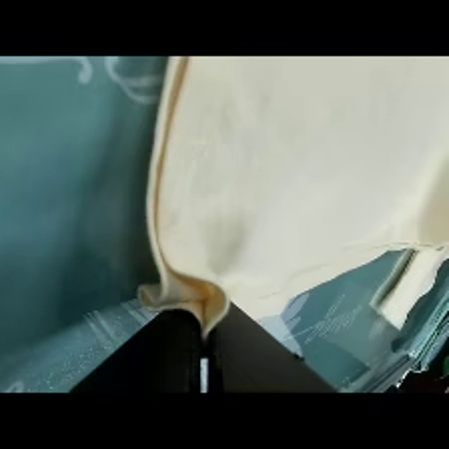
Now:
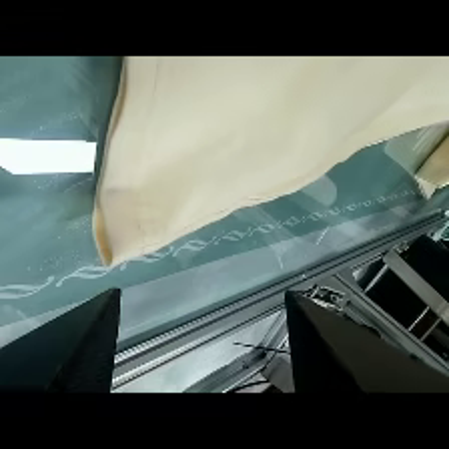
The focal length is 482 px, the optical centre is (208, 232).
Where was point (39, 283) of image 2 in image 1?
out of view
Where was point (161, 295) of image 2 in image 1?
out of view
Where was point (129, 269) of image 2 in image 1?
out of view
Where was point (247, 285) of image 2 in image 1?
out of view
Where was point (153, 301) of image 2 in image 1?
out of view
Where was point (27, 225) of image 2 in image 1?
out of view
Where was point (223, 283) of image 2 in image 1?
out of view
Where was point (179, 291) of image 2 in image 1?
out of view
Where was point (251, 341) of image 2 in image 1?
out of view
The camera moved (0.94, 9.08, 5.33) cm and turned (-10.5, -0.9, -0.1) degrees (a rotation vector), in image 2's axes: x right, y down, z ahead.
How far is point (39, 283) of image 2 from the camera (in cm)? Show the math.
Same point in image 1: out of view, so can't triangulate
Depth ≈ 19.2 cm
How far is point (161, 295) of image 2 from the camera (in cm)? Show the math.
Same point in image 1: out of view, so can't triangulate
Depth ≈ 27.5 cm
